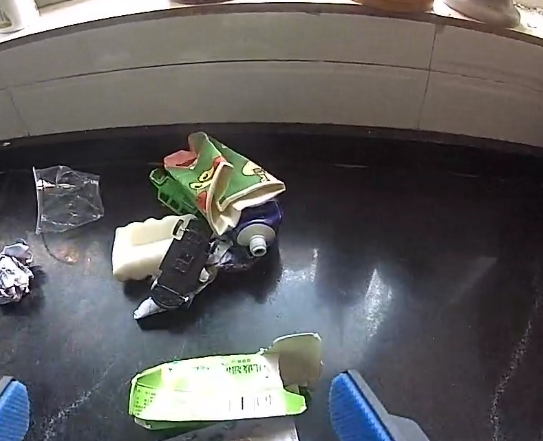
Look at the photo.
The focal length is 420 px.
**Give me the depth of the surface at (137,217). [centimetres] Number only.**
41.0

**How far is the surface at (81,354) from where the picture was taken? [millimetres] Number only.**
311

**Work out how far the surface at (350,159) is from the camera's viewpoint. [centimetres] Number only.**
45.0

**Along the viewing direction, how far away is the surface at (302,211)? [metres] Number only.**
0.413

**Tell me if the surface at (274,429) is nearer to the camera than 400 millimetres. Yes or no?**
yes

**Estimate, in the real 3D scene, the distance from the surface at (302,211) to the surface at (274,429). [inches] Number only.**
8.2

